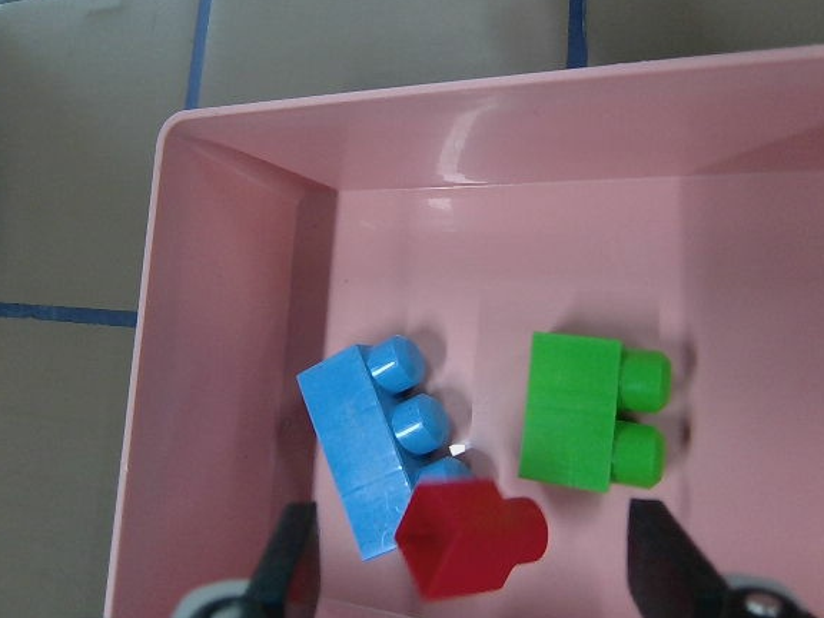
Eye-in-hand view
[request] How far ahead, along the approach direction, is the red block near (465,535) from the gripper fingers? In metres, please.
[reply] 0.080 metres
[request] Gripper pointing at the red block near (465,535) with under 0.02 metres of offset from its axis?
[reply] no
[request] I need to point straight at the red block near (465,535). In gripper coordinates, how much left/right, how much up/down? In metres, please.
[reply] right by 0.004 metres, down by 0.042 metres
